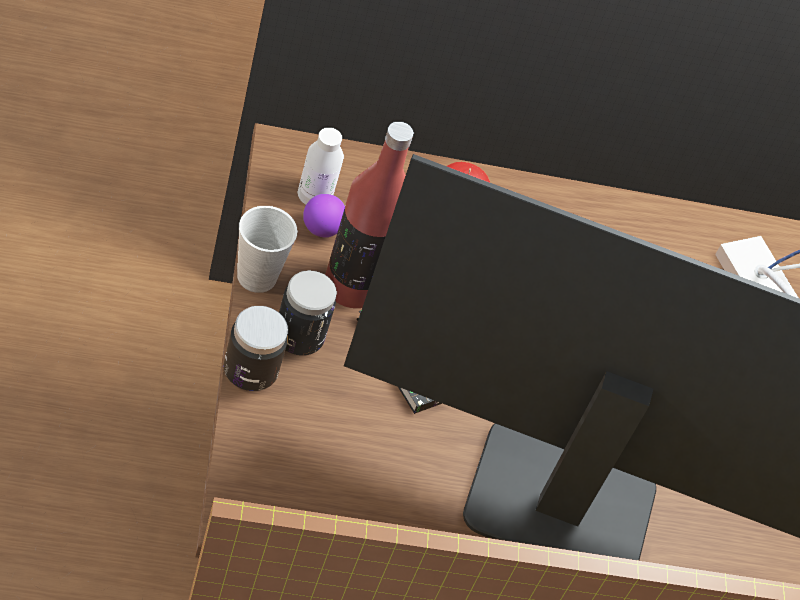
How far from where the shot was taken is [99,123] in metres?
3.21

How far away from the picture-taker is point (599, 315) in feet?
6.12

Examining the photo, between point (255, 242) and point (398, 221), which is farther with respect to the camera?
point (255, 242)

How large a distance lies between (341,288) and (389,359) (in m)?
0.23

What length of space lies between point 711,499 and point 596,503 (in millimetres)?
159

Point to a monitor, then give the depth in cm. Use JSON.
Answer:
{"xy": [583, 365], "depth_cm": 193.5}

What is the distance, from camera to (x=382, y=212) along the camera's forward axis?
2.11m

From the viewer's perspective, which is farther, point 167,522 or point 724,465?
point 167,522

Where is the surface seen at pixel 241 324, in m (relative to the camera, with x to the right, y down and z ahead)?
(-0.189, 0.029, 2.092)

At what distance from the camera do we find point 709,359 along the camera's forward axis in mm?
1866

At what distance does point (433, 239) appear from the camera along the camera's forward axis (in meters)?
1.85

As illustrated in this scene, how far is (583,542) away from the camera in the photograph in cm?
211.2

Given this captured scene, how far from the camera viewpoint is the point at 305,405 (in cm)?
215.7

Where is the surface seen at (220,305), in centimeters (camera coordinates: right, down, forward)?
(-30.8, 0.9, 302.2)

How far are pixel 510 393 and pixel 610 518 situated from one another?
0.796 feet

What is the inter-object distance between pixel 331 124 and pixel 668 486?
927 millimetres

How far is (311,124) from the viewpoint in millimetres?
2724

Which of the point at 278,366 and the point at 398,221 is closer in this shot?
the point at 398,221
